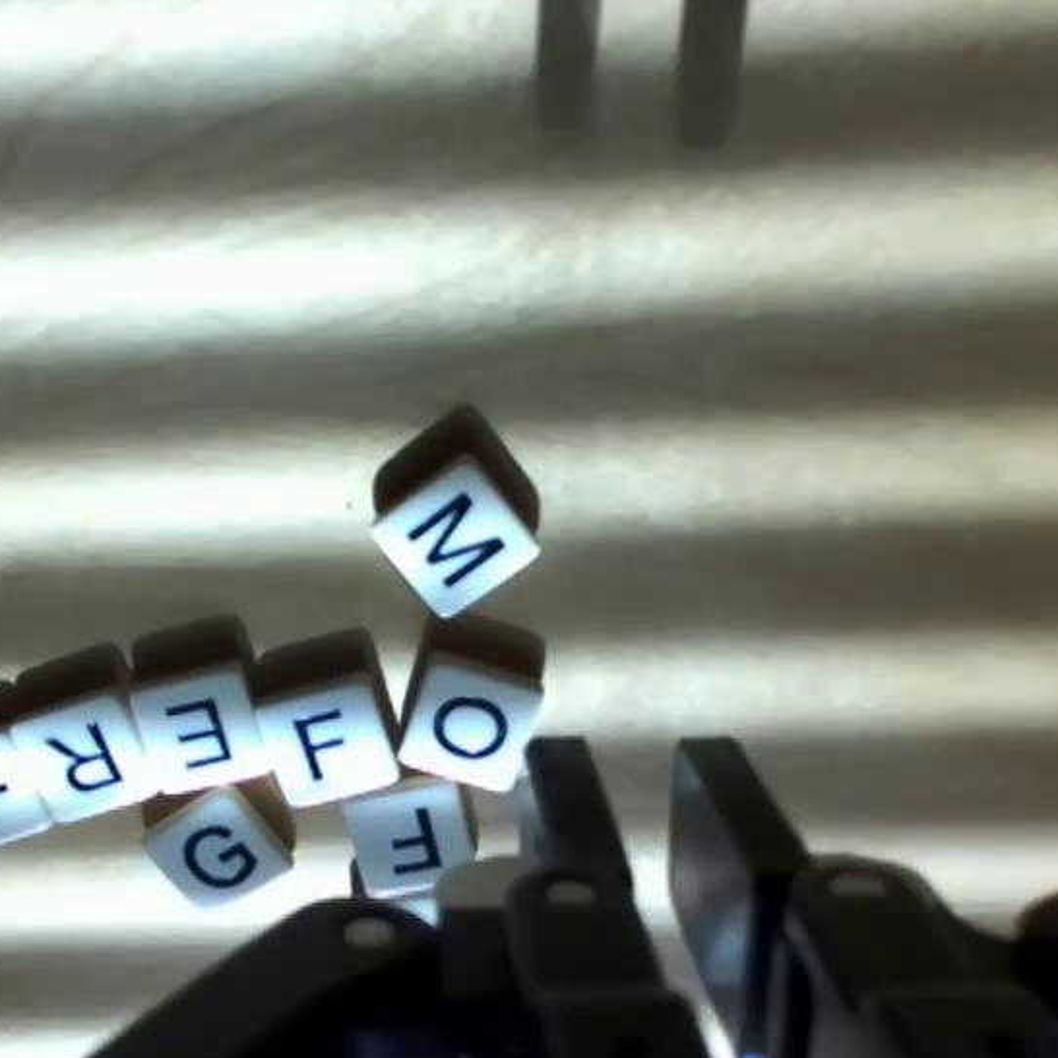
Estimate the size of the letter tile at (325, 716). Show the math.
Actual size ≈ 2.6 cm
Edge pixels: (303, 640), (350, 798)
Size in pixels = √((350 − 303)² + (798 − 640)²) = 165 px
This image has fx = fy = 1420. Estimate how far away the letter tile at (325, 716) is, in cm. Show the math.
Depth = focal length × actual size ÷ size in pixels = 1420 × 2.6 ÷ 165 = 22.4 cm
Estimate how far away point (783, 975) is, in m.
0.132
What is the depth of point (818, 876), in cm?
13.1
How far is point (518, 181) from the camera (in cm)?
19.4
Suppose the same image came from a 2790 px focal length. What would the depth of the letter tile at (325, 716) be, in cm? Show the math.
Depth = focal length × actual size ÷ size in pixels = 2790 × 2.6 ÷ 165 = 44.0 cm
